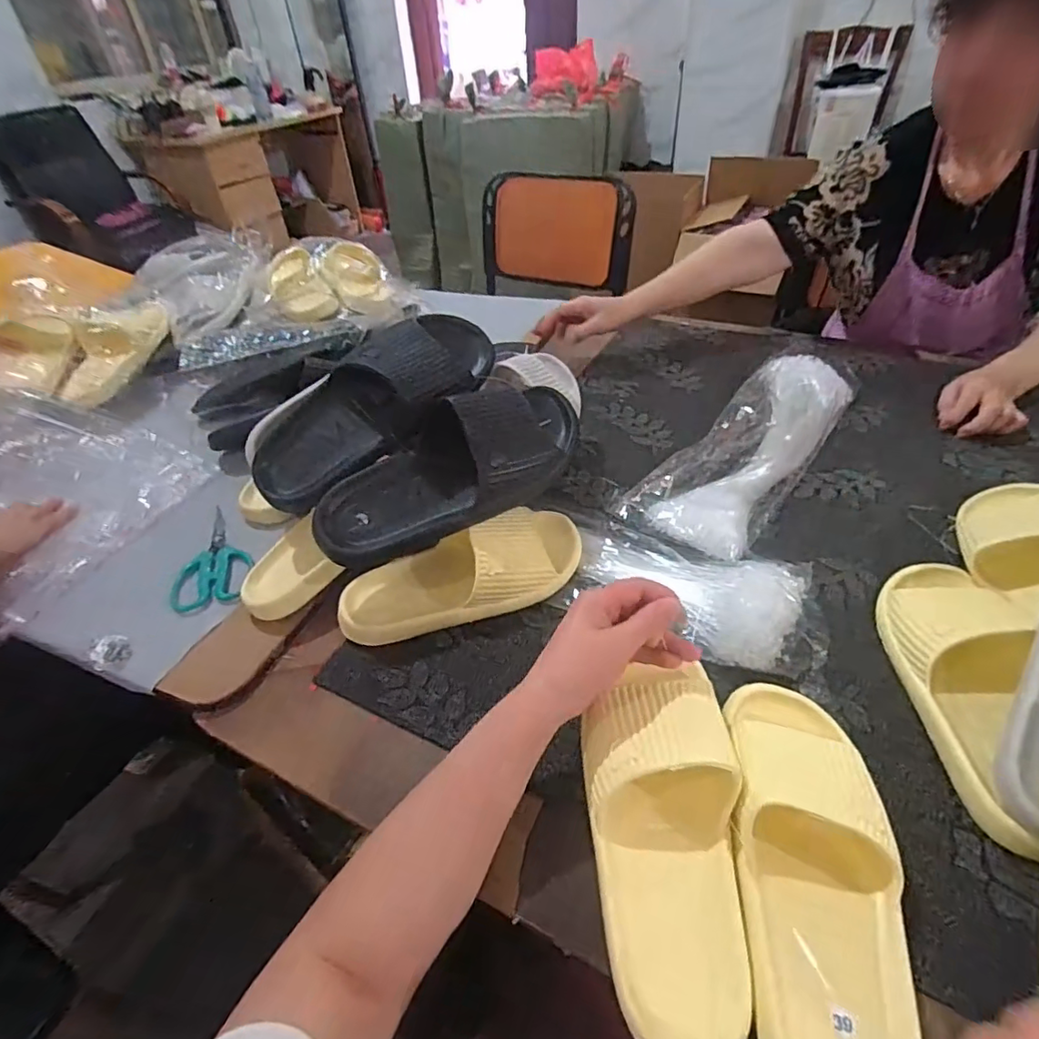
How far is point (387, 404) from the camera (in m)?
0.51
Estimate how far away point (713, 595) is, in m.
0.52
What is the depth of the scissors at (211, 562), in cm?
61.5
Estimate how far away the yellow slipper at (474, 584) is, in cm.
55.5
